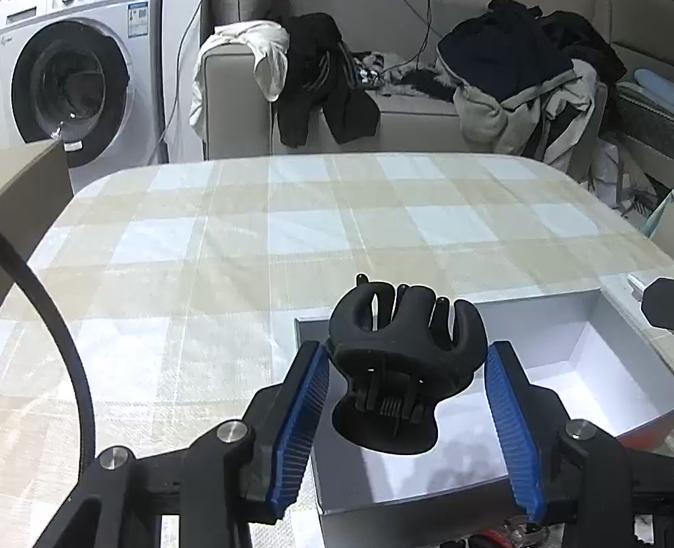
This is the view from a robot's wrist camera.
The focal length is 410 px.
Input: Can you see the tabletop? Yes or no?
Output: Yes.
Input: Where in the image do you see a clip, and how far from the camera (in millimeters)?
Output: (405, 363), 106 millimeters
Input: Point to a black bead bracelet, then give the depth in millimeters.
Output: Not in the image.
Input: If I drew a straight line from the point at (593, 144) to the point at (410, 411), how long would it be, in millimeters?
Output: 1619 millimeters.
